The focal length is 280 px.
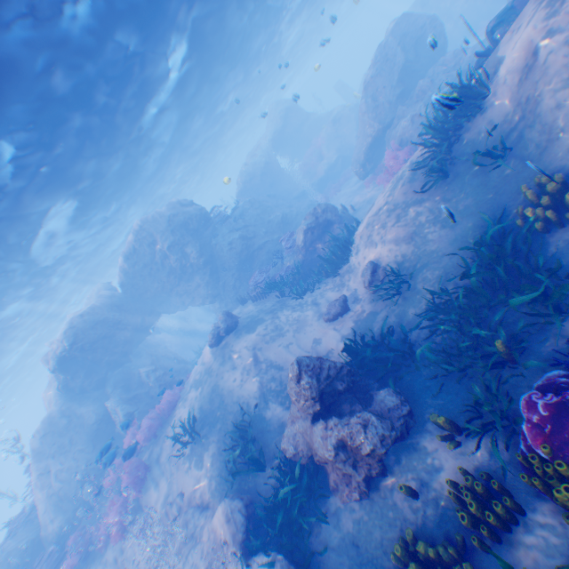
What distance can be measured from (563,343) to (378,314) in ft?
15.8

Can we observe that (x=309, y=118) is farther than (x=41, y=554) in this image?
Yes

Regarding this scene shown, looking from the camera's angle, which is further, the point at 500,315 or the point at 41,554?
the point at 41,554

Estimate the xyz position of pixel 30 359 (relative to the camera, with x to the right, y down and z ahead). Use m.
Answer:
(-30.61, 9.06, 34.31)

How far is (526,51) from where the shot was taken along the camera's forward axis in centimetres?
668

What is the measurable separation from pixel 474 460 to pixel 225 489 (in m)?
6.99

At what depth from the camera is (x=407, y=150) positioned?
14219 millimetres

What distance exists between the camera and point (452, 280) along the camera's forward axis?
7.55 m

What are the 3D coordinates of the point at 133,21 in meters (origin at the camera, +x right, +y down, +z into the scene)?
(-5.49, -9.57, 10.36)

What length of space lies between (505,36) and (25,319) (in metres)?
32.3

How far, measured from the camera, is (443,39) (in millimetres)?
18328

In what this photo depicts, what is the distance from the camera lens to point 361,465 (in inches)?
232

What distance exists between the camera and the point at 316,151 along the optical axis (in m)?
29.8

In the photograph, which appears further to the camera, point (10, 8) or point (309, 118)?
point (309, 118)

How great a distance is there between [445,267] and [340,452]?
5512 mm

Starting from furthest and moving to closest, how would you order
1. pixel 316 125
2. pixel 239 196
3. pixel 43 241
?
1. pixel 316 125
2. pixel 239 196
3. pixel 43 241

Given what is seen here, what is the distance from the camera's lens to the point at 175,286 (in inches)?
792

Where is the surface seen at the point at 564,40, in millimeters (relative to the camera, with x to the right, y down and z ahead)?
(5850, -5090, 5934)

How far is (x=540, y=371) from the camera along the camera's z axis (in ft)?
16.5

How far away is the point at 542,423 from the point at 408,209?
23.6 ft

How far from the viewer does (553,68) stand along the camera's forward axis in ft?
20.1

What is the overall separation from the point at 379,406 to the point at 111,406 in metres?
14.5

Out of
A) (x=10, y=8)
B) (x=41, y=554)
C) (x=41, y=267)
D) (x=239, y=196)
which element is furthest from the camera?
(x=239, y=196)
